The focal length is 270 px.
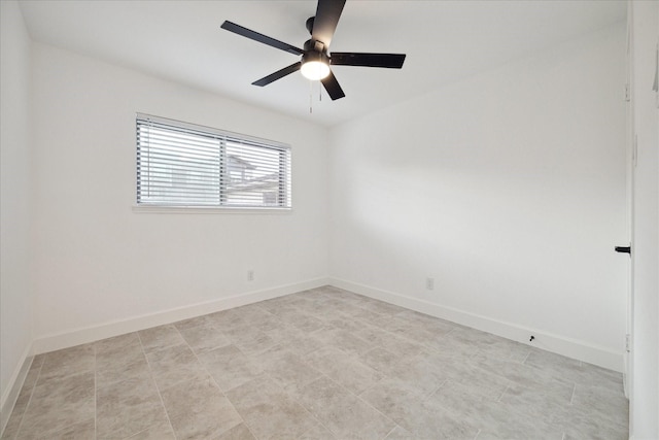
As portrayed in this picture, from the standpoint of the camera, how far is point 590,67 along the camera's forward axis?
6.70ft

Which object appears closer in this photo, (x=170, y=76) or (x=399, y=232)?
(x=170, y=76)

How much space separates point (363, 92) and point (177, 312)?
3118 mm

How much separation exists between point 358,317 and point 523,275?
160 cm

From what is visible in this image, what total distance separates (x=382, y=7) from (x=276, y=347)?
267 centimetres

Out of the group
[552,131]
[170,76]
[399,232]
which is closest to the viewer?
[552,131]

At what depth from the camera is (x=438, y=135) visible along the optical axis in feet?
9.79

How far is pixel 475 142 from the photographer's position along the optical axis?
2684 millimetres

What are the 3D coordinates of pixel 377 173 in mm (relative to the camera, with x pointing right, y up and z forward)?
(639, 618, 3625)

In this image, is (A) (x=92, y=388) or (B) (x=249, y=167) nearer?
(A) (x=92, y=388)

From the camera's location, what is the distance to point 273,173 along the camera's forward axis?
12.4 ft

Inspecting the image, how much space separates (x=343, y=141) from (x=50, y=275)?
351cm

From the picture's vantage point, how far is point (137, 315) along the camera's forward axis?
2.62m

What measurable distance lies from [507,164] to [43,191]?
3.96 metres

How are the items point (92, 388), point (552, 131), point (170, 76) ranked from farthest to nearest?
point (170, 76), point (552, 131), point (92, 388)

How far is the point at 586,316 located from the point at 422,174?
1869 millimetres

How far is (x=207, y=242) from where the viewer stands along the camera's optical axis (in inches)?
122

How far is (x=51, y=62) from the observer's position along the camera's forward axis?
223cm

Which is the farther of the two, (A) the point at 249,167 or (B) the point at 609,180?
(A) the point at 249,167

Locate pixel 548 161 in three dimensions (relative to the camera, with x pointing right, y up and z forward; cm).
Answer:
(180, 48, 224)

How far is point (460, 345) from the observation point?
2.32 meters

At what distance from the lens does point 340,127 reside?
4133 millimetres

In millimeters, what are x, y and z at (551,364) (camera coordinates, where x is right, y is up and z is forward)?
(1664, -1081, 2037)
